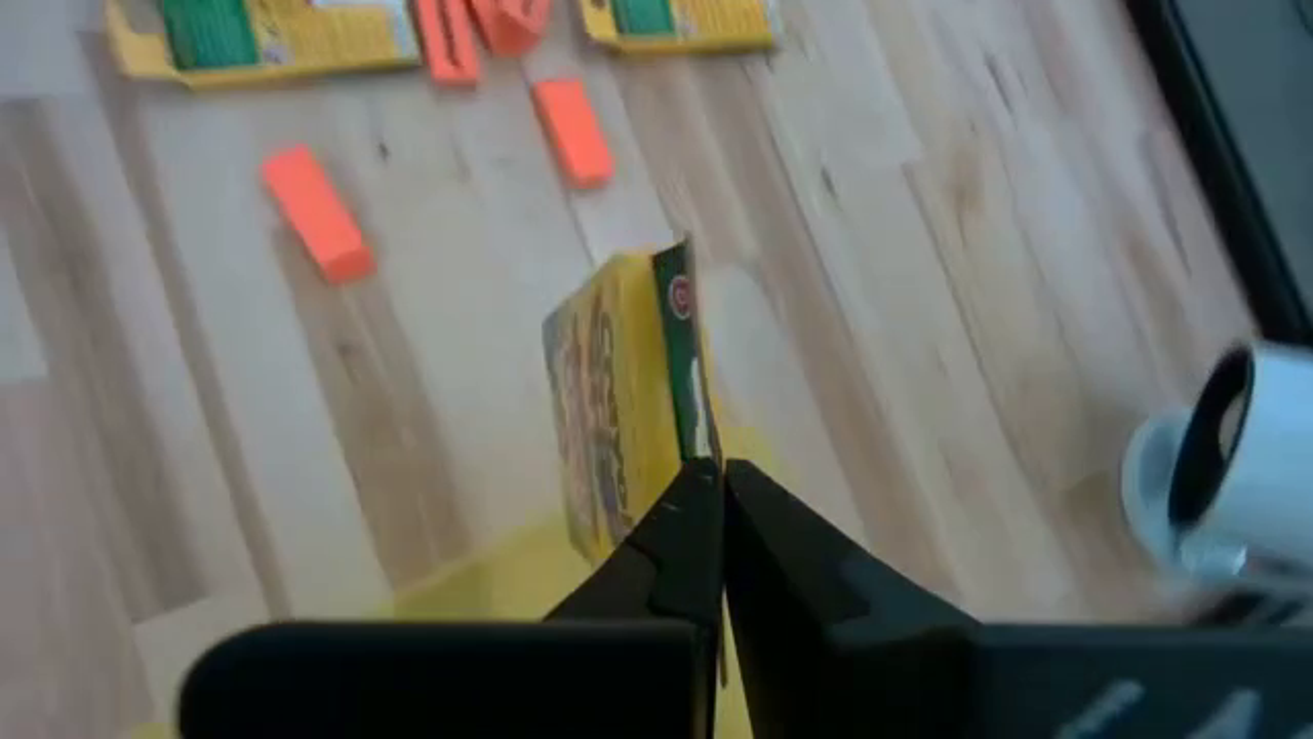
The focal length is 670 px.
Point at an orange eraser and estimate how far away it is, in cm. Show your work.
Position in the image: (312, 206)
Opposite edges: (279, 152), (355, 278)
Size in the image = √((355 - 279)² + (278 - 152)²) = 147 px
Real size ≈ 6.0 cm
Depth = focal length × real size / size in the image = 670 × 6.0 / 147 = 27.3 cm
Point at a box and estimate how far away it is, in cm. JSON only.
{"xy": [271, 40], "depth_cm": 28.7}
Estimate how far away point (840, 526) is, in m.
0.342
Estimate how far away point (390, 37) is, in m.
0.302
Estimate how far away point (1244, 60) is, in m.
0.489
